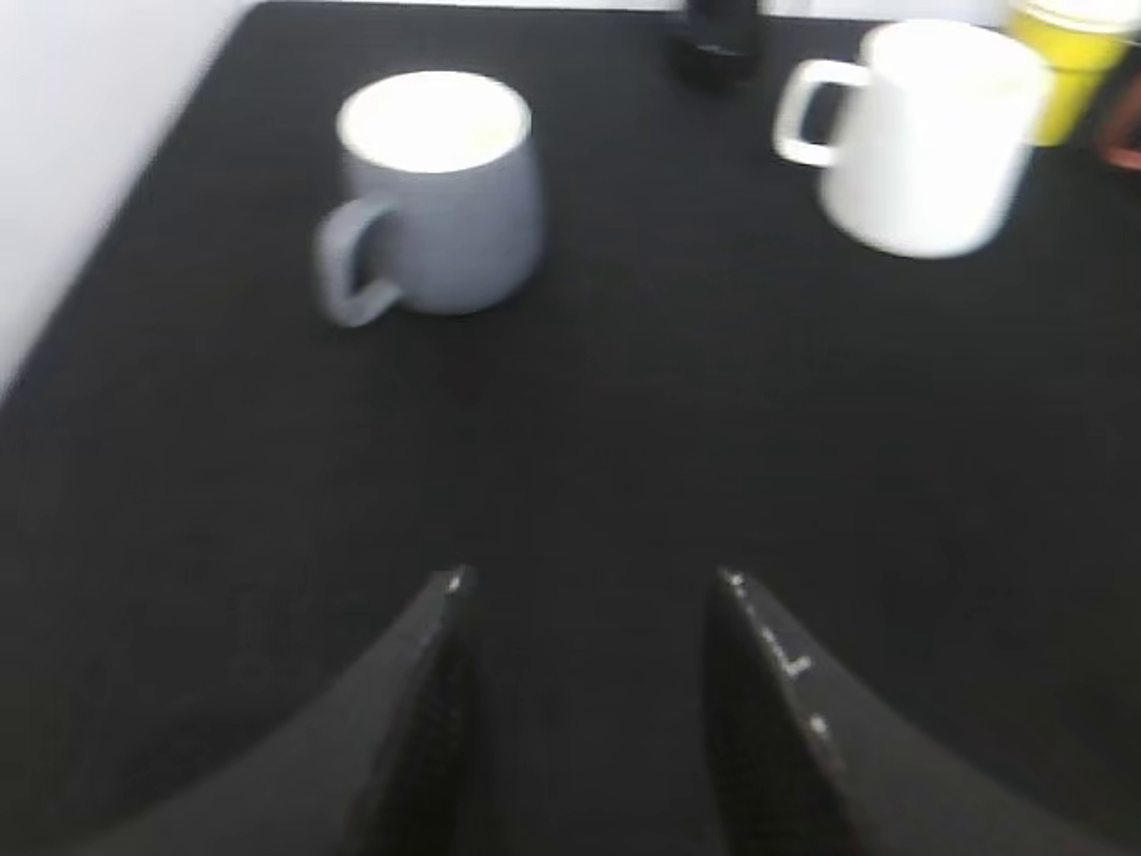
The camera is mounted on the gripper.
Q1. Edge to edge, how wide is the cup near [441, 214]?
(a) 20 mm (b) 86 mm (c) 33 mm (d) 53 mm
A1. (b) 86 mm

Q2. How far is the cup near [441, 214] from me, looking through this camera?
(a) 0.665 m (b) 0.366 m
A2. (b) 0.366 m

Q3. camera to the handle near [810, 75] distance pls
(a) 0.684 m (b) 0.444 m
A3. (b) 0.444 m

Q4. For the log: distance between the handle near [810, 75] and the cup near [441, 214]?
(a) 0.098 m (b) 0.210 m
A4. (b) 0.210 m

